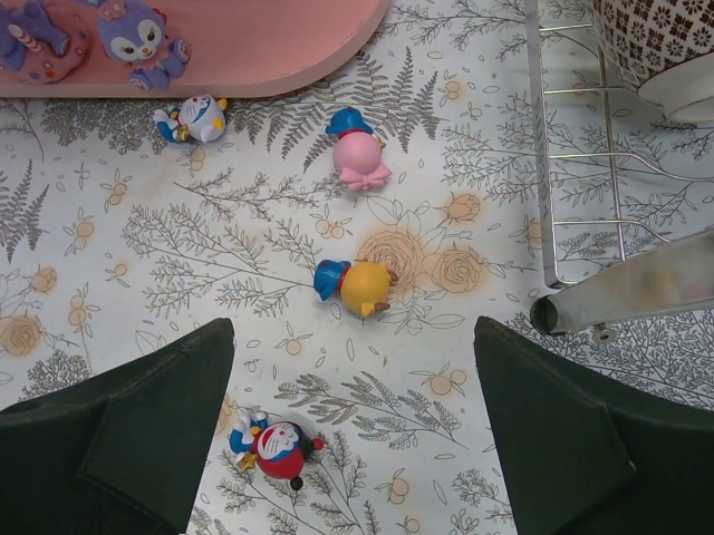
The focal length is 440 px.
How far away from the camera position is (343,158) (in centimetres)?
26.0

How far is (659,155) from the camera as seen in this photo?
256mm

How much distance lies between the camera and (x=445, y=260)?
0.262 m

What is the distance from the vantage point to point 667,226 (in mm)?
247

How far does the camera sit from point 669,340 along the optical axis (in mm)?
235

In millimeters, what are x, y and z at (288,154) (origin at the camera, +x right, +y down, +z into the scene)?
(-46, -79, 292)

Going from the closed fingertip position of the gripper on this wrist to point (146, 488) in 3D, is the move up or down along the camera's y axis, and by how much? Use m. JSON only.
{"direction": "down", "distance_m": 0.025}

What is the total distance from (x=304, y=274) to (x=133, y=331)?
118 mm

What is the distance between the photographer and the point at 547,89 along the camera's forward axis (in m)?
0.276

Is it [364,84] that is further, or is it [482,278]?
[364,84]

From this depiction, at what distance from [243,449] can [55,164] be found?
0.250m

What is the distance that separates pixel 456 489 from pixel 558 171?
0.635 ft

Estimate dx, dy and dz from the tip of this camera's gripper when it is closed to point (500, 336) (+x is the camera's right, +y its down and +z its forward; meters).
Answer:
(0.042, -0.001, -0.026)

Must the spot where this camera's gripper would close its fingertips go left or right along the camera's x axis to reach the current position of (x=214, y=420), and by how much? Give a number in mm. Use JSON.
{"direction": "left", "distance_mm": 40}

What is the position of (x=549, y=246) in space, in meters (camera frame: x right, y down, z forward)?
(0.094, -0.013, 0.215)

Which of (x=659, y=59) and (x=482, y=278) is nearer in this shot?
(x=659, y=59)

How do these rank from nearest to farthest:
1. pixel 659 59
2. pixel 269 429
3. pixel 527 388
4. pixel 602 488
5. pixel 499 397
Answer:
pixel 602 488
pixel 527 388
pixel 499 397
pixel 659 59
pixel 269 429

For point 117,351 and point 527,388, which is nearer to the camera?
point 527,388

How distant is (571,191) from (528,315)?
0.263 feet

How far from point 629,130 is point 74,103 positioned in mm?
386

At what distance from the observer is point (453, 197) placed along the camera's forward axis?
0.883ft

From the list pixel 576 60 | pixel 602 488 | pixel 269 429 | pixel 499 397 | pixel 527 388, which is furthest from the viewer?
pixel 576 60

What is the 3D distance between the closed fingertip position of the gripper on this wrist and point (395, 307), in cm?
11.4

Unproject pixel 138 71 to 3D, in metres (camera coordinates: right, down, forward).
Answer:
(-0.135, -0.124, 0.269)

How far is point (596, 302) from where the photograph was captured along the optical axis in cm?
17.3

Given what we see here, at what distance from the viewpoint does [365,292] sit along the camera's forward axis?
238mm

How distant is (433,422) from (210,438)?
0.151 m
